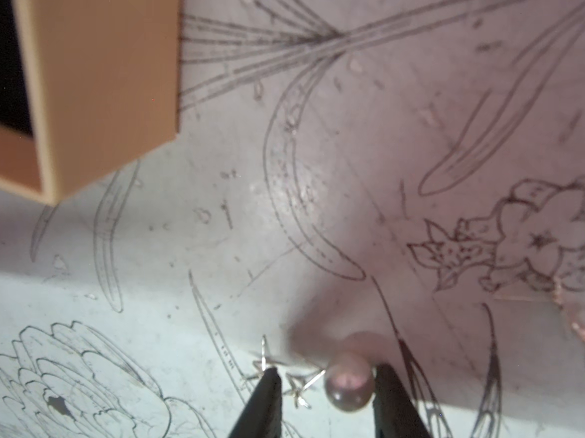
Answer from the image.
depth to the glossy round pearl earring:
9.2 centimeters.
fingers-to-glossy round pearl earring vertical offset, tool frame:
Up by 0.5 centimeters.
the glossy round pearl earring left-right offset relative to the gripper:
Right by 0.6 centimeters.
